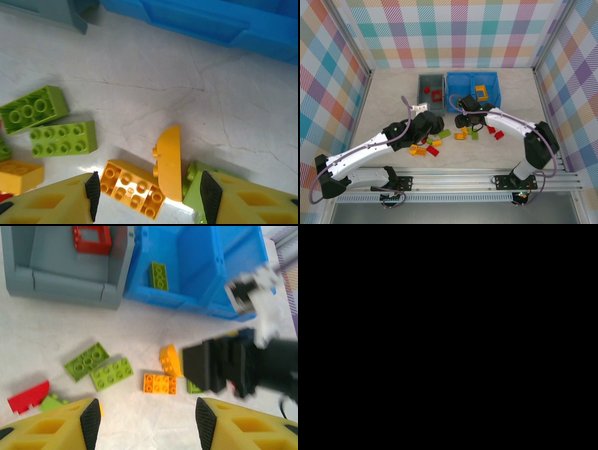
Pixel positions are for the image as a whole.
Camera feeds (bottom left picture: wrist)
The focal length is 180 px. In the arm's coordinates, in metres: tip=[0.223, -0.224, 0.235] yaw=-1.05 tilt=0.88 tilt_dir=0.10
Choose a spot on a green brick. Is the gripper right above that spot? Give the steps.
Green brick: at (158, 276)
Going straight down, the gripper lands at: (82, 403)
Offset right in the image: about 0.120 m
Offset up in the image: about 0.246 m
Image right, in the arm's axes = (cos(yaw), sin(yaw)) = (cos(-1.05), sin(-1.05)) = (0.498, -0.867)
Image up, in the arm's axes = (-sin(yaw), cos(yaw)) = (0.867, 0.498)
Move = offset right * image right + offset up * image up = 0.120 * (0.498, -0.867) + 0.246 * (0.867, 0.498) = (0.273, 0.018) m
Target = tip + move = (0.223, -0.224) + (0.273, 0.018) = (0.496, -0.206) m
Distance to move = sqrt(0.273^2 + 0.018^2) = 0.274 m
Lined up (within 0.02 m)? 0.274 >= 0.02, so no
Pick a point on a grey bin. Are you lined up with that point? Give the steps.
Grey bin: at (65, 286)
Going straight down, the gripper lands at: (82, 403)
Offset right in the image: about -0.048 m
Offset up in the image: about 0.157 m
Image right, in the arm's axes = (cos(yaw), sin(yaw)) = (cos(-1.05), sin(-1.05)) = (0.498, -0.867)
Image up, in the arm's axes = (-sin(yaw), cos(yaw)) = (0.867, 0.498)
Move = offset right * image right + offset up * image up = -0.048 * (0.498, -0.867) + 0.157 * (0.867, 0.498) = (0.112, 0.120) m
Target = tip + move = (0.223, -0.224) + (0.112, 0.120) = (0.335, -0.104) m
Distance to move = sqrt(0.112^2 + 0.120^2) = 0.164 m
Lined up (within 0.02 m)? 0.164 >= 0.02, so no
